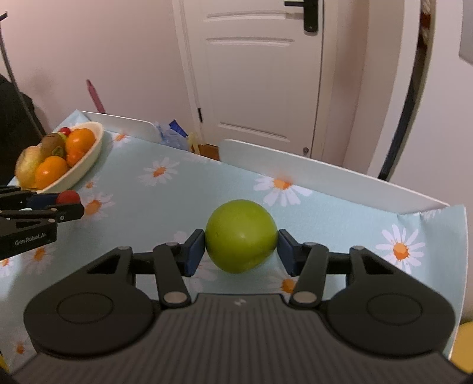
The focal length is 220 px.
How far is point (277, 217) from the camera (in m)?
0.211
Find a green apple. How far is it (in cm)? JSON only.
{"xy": [240, 231], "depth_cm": 12.3}
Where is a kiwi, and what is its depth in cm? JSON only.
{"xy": [53, 146], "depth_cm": 24.6}
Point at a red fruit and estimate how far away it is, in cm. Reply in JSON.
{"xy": [69, 196], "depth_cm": 19.4}
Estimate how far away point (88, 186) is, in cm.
26.9
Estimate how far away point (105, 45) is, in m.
0.730
